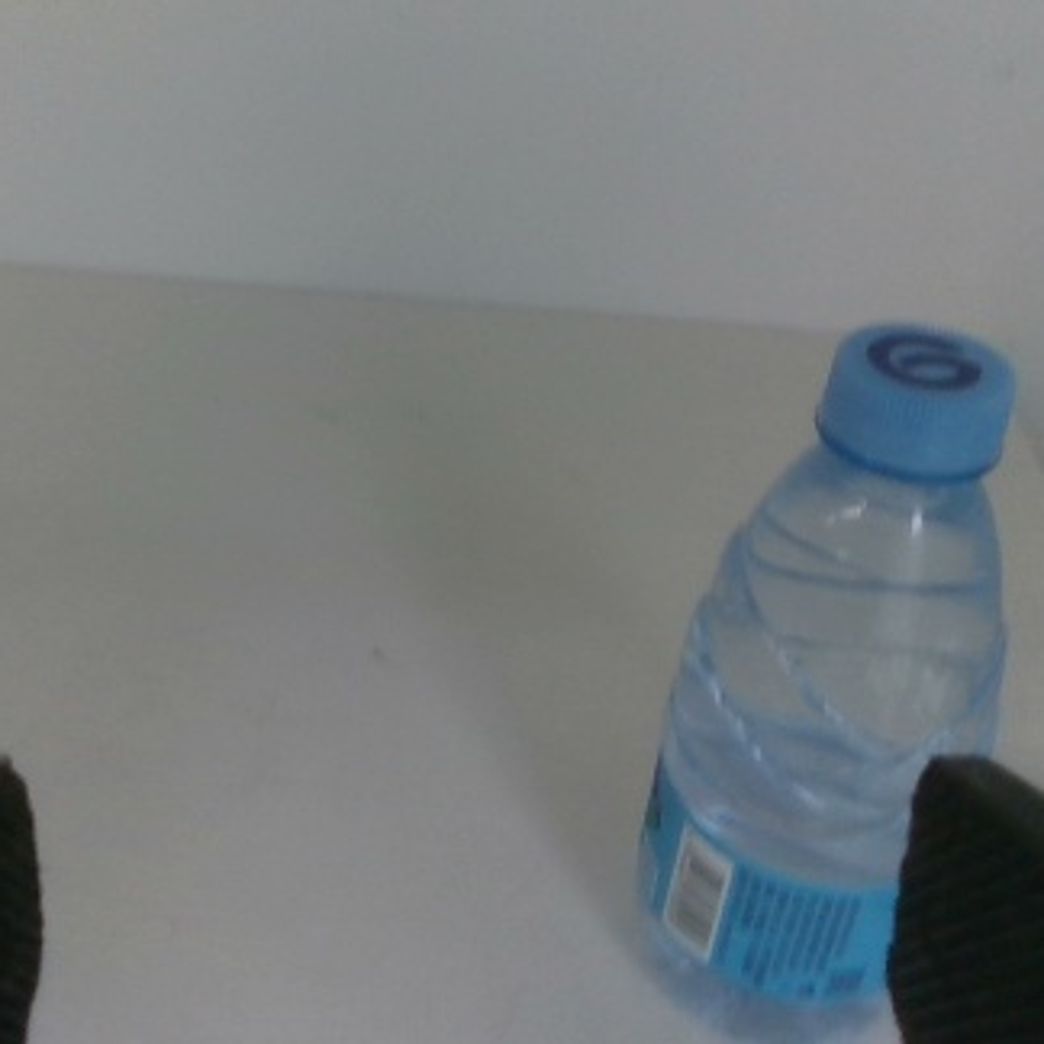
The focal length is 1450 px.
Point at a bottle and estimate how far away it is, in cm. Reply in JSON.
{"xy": [845, 639], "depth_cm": 27.2}
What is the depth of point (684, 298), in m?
0.604
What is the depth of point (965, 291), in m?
0.591
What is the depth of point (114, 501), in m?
0.484
